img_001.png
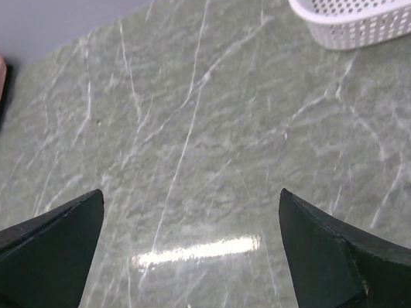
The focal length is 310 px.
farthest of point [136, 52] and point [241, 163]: point [136, 52]
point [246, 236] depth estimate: 15 inches
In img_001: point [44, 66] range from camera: 30 inches
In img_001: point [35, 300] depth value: 3 inches
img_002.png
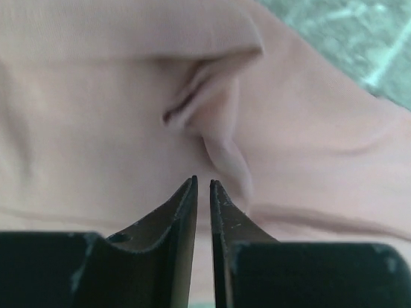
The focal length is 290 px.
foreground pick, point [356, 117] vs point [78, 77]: point [78, 77]
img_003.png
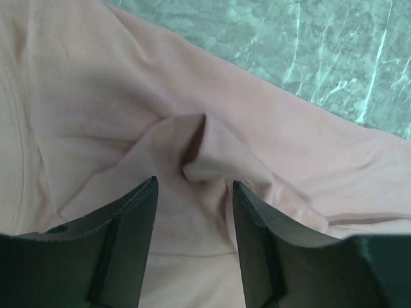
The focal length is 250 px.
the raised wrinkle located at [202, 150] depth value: 6 inches
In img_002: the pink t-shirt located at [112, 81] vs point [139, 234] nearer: point [139, 234]
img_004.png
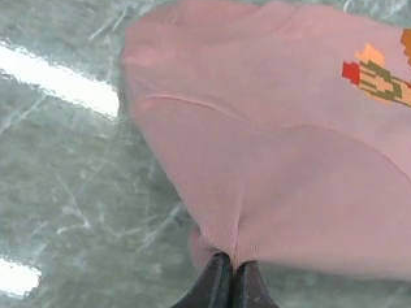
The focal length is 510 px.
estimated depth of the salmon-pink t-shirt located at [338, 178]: 14 inches
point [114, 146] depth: 16 inches
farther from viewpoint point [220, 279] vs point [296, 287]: point [296, 287]
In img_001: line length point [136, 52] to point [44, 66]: 12 inches
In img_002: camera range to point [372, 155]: 9 inches
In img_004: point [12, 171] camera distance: 15 inches
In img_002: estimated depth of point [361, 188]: 10 inches
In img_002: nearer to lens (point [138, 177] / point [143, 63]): point [143, 63]
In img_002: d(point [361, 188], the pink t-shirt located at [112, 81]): 9 inches
